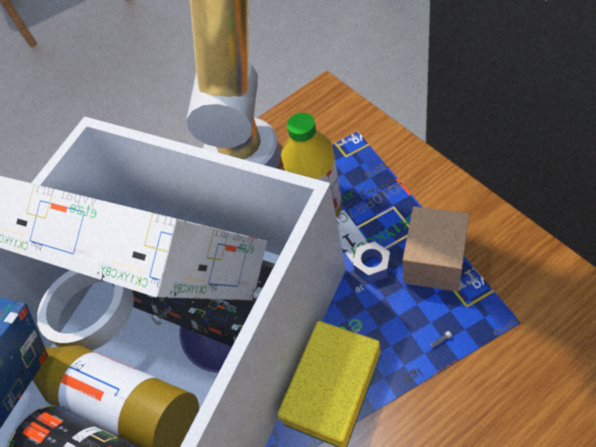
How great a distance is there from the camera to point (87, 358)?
557 mm

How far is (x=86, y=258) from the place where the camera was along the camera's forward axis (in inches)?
20.07

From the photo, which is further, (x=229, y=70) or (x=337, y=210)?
(x=337, y=210)

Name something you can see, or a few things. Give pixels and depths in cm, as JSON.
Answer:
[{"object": "box", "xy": [435, 248], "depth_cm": 64.1}, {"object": "nut", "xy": [368, 253], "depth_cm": 70.1}]

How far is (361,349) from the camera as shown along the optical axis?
0.612 metres

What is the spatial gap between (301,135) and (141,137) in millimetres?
171

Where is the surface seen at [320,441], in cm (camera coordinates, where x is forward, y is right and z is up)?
(60.4, 2.3, -22.0)

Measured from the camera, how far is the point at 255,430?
0.568 metres

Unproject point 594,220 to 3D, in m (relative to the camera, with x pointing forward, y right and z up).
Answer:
(0.979, 0.484, 0.005)

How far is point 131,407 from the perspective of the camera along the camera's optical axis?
0.507 m

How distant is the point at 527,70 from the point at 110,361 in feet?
2.334

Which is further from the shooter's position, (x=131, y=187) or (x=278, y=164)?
(x=278, y=164)

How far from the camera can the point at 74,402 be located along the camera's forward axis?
535mm

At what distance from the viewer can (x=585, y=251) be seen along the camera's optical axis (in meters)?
1.049

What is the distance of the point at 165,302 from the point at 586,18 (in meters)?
0.619

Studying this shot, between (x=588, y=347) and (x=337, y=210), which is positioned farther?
(x=337, y=210)

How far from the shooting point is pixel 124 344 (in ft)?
2.279

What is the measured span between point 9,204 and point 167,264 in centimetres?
18.7
